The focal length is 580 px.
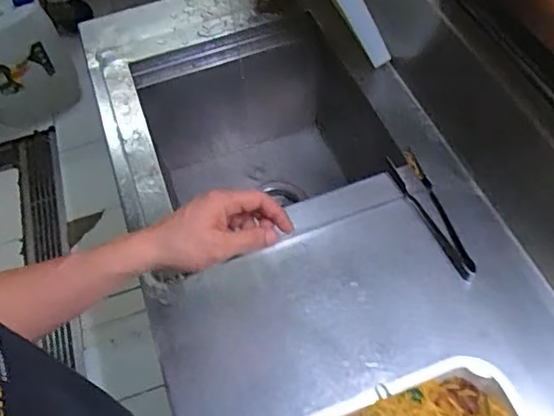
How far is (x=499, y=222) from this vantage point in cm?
69.0

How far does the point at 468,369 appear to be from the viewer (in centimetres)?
52.9

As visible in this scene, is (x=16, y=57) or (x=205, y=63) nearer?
(x=205, y=63)

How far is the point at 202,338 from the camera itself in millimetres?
638

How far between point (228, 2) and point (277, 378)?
0.65 metres

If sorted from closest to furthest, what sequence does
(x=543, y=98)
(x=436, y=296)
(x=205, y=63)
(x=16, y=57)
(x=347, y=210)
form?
1. (x=543, y=98)
2. (x=436, y=296)
3. (x=347, y=210)
4. (x=205, y=63)
5. (x=16, y=57)

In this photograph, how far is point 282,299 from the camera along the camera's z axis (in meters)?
0.66

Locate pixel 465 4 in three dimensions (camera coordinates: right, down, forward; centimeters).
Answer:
(21.7, -23.4, 65.6)

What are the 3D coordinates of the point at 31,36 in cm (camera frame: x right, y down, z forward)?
(-82.4, -57.7, 192.9)

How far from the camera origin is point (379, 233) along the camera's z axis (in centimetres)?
69.2

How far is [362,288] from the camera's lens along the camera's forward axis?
65.9 cm

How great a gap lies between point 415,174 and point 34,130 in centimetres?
171.8

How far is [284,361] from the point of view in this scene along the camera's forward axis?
61.3 cm

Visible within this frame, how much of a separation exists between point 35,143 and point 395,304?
1776 millimetres

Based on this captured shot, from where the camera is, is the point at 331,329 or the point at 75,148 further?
the point at 75,148

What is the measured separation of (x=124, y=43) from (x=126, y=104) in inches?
6.27

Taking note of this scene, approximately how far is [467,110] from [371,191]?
20.1 centimetres

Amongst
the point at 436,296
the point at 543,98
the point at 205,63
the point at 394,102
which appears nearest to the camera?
the point at 543,98

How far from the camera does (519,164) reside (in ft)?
2.59

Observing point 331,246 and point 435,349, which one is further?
point 331,246

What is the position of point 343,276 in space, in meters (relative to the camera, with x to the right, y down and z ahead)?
(0.078, 0.079, 0.669)

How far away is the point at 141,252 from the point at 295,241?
0.24 m

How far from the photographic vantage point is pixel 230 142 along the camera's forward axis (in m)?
1.09
